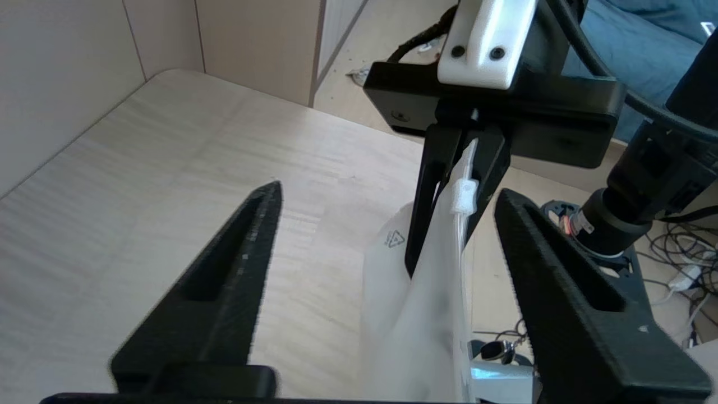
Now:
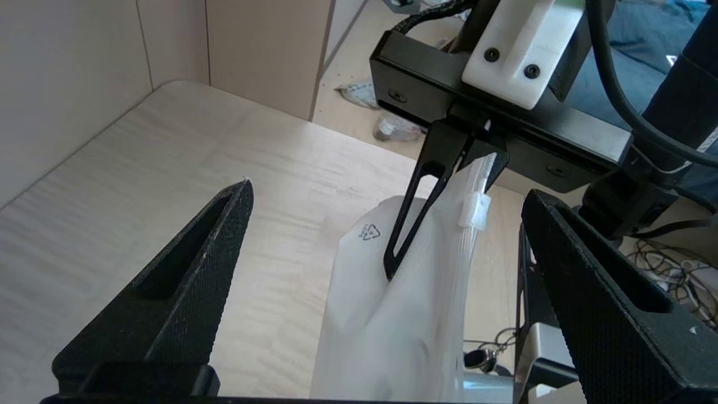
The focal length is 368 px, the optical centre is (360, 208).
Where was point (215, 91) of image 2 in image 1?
[210, 79]
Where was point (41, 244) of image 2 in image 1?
[26, 245]
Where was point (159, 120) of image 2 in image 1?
[151, 112]
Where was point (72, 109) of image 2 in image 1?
[56, 103]
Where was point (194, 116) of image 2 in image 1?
[188, 106]
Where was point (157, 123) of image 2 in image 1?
[150, 115]
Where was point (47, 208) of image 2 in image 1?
[34, 207]
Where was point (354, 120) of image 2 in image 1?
[366, 106]
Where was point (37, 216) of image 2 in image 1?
[24, 216]
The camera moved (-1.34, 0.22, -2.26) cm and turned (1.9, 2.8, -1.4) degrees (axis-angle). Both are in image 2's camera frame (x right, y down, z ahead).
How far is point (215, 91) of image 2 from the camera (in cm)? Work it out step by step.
Match in image 1: (210, 79)
Lens distortion: small
Without the rotation = (210, 79) rotated by (-1.9, -2.8, 1.4) degrees = (194, 86)
Parallax in x = 194 - 215 = -21 px
Pixels from centre = 194 - 360 = -166 px
Depth = (focal length * move right - pixels from centre * move ahead) / parallax = (368 * (-1.34) - (-166) * (-2.26)) / (-21) = (-493.12 - 375.16) / (-21) = -868.28 / (-21) = 41.3 cm
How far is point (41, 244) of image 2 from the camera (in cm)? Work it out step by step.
Match in image 1: (26, 245)
Lens distortion: small
Without the rotation = (26, 245) rotated by (-1.9, -2.8, 1.4) degrees = (-11, 251)
Parallax in x = -11 - 41 = -52 px
Pixels from centre = -11 - 360 = -371 px
Depth = (focal length * move right - pixels from centre * move ahead) / parallax = (368 * (-1.34) - (-371) * (-2.26)) / (-52) = (-493.12 - 838.46) / (-52) = -1331.58 / (-52) = 25.6 cm
